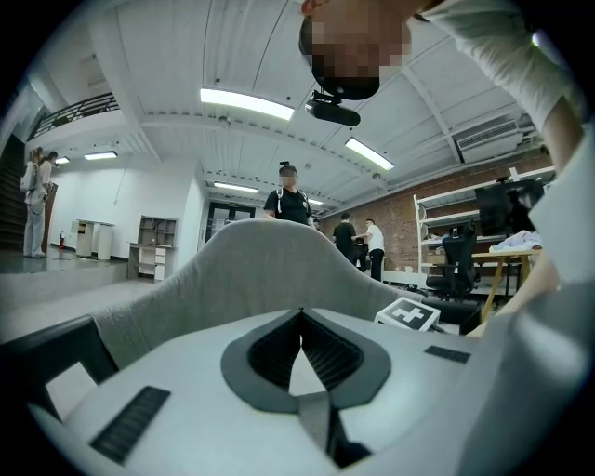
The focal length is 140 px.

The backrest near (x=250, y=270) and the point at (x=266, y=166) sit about 3.71 metres from each other.
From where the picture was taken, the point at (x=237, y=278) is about 0.25 metres away.
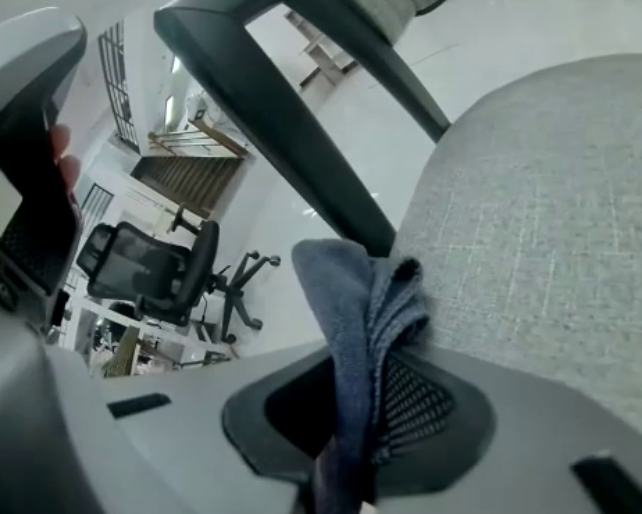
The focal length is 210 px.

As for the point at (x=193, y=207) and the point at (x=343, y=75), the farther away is the point at (x=193, y=207).
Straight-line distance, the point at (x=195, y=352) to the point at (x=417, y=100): 1.75 metres.
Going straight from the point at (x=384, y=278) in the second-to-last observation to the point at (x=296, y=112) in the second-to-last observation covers 4.41 metres.
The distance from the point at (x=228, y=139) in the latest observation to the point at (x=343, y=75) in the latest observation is 2.40 metres.
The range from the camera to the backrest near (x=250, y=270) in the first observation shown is 0.27 metres.
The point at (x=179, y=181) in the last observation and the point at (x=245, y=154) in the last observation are 1.72 metres apart.
